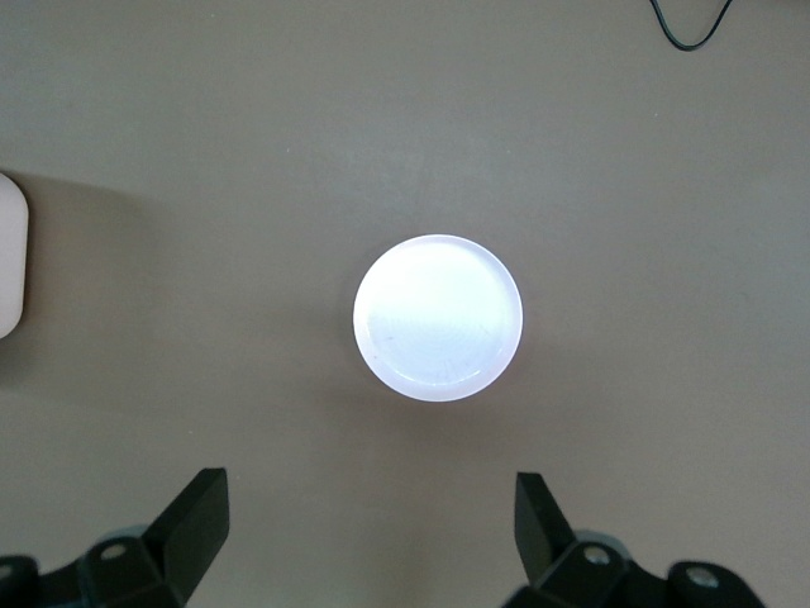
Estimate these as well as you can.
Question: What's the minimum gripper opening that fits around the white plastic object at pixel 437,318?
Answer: 7.3 inches.

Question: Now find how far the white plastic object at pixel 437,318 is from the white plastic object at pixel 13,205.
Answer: 19.1 inches.

